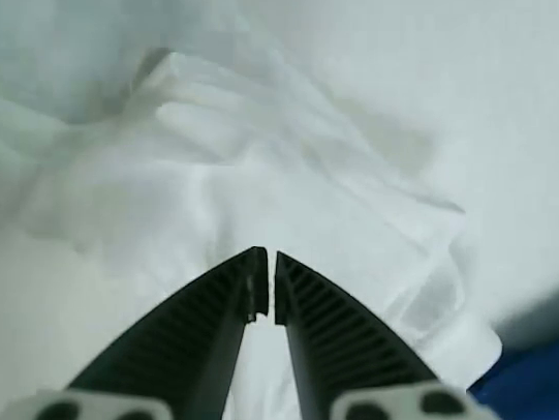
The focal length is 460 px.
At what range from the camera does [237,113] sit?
0.16 meters

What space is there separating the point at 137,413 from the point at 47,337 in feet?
0.49

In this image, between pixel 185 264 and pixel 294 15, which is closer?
pixel 294 15

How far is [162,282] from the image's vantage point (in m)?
0.19

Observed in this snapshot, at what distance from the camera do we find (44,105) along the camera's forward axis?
0.529ft

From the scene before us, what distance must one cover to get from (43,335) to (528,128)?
0.21m

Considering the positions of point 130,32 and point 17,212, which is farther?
point 17,212

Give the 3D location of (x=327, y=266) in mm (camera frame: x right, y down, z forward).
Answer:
(19, 22, 184)

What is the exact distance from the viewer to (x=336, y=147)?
16.4 cm

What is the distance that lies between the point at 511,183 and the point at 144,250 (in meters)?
0.14

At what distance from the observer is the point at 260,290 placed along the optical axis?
0.427 feet

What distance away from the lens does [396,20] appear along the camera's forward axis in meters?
0.15

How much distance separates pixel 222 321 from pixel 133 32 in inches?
3.95

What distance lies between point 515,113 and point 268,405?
0.520 feet

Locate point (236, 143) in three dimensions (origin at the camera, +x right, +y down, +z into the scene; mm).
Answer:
(-15, -24, 165)

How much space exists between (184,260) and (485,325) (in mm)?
126

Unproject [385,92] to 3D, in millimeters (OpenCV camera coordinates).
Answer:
(36, -40, 157)

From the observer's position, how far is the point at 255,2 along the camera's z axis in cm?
14.6

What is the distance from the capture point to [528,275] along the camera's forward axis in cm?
18.4

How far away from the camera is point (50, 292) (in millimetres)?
191

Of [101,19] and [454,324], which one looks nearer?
[101,19]
